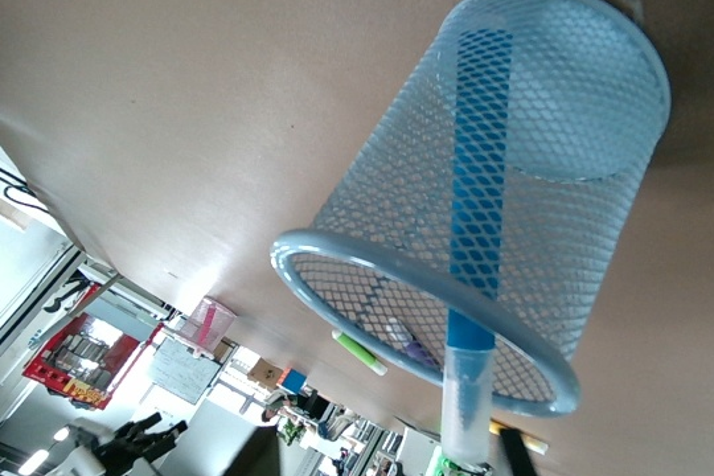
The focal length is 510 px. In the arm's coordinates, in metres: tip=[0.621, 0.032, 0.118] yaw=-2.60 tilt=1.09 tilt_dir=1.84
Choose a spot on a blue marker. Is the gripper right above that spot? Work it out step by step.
Blue marker: pixel (475, 277)
Where the gripper would land: (432, 369)
Gap right in the image ≈ 0.006 m
Gap up in the image ≈ 0.078 m
Image right, in the arm's axes = (cos(yaw), sin(yaw)) = (cos(-2.60), sin(-2.60)) = (-0.857, -0.516)
Image up, in the arm's axes = (-sin(yaw), cos(yaw)) = (0.516, -0.857)
Move = gap right × image right + gap up × image up = 0.006 × (-0.857, -0.516) + 0.078 × (0.516, -0.857) = (0.035, -0.070) m
Target = tip + move = (0.621, 0.032) + (0.035, -0.070) = (0.656, -0.038) m
Distance to move = √(0.035² + (-0.070)²) = 0.078 m
Lined up (within 0.02 m)? 0.078 ≥ 0.02, so no
